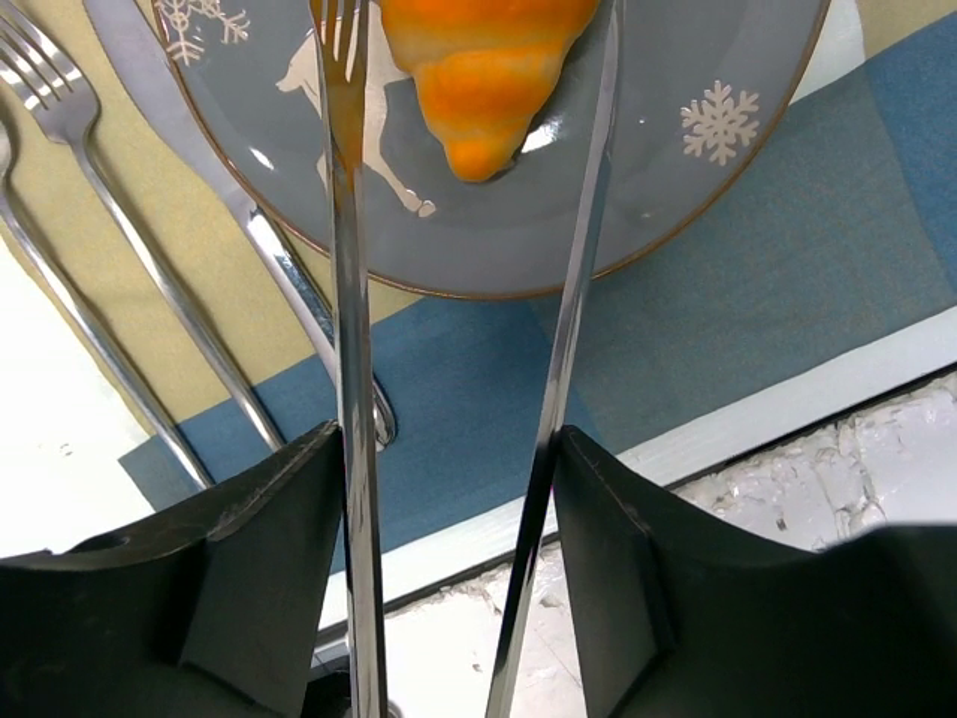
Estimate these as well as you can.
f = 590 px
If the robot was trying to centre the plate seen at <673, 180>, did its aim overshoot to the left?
Yes

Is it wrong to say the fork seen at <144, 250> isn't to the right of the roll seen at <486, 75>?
No

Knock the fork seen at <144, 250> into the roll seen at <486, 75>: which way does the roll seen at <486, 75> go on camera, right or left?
Right

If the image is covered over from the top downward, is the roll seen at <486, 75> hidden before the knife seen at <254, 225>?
Yes

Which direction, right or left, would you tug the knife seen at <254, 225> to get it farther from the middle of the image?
Left

